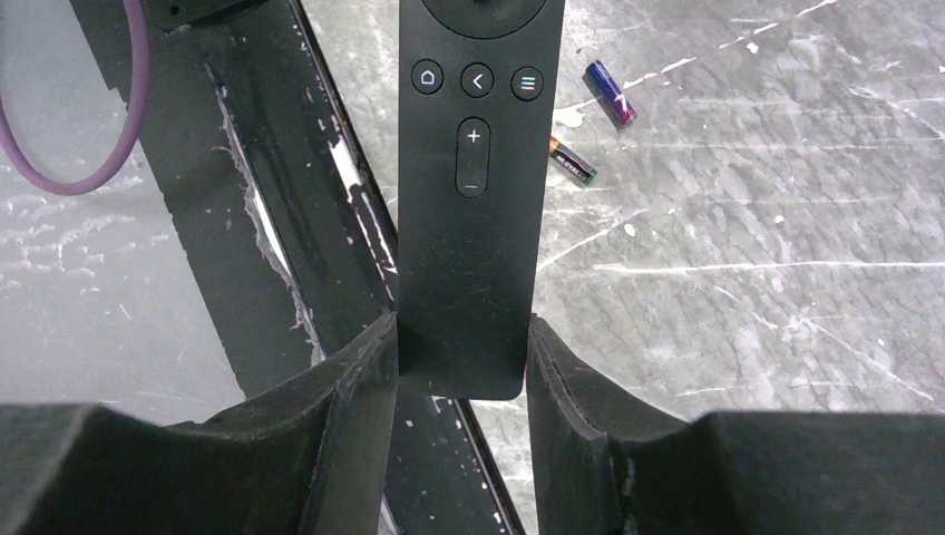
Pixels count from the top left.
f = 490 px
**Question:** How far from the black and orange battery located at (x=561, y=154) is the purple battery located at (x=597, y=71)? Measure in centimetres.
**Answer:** 5.7 centimeters.

